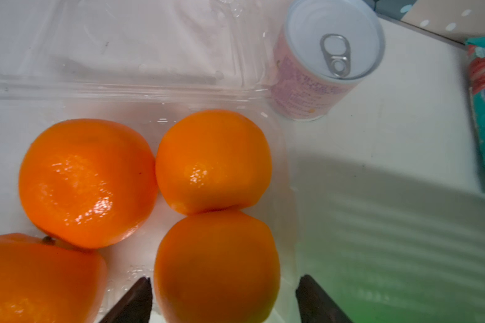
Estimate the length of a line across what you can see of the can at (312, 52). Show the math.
True span ≈ 6.9 cm
Endpoints: (277, 40), (369, 73)
Span in the image = √((369 - 277)² + (73 - 40)²) = 98 px
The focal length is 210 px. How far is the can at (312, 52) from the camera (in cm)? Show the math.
Depth = focal length × true span / span in the image = 210 × 6.9 / 98 = 14.8 cm
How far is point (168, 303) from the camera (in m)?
0.094
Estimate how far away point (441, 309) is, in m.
0.174
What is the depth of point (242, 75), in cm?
20.5
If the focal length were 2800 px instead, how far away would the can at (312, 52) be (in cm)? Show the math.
Depth = focal length × true span / span in the image = 2800 × 6.9 / 98 = 197.1 cm
